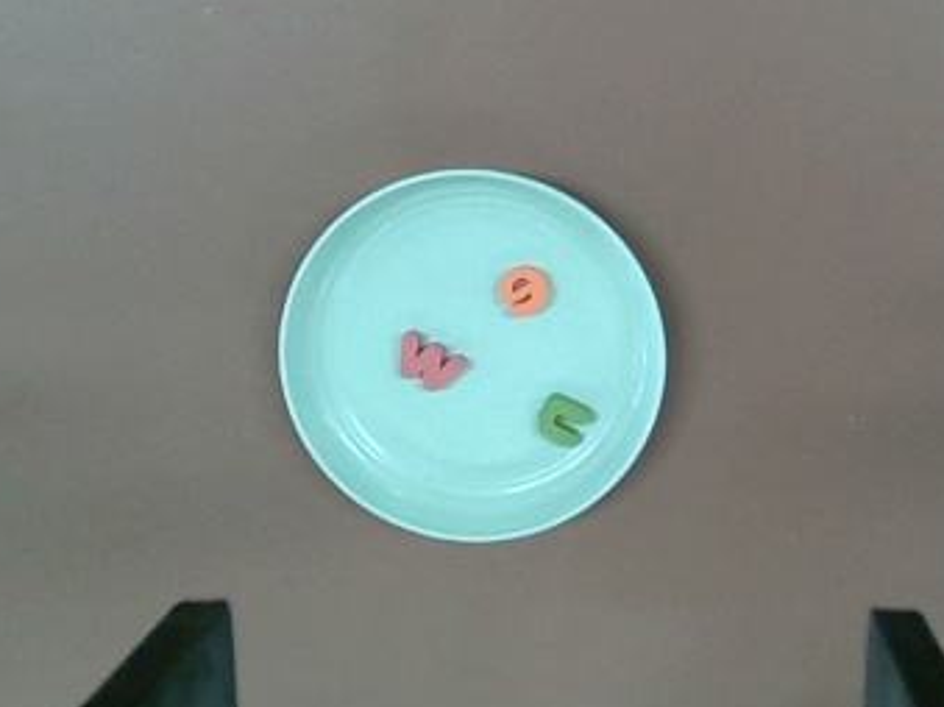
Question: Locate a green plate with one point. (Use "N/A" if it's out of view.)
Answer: (x=360, y=335)

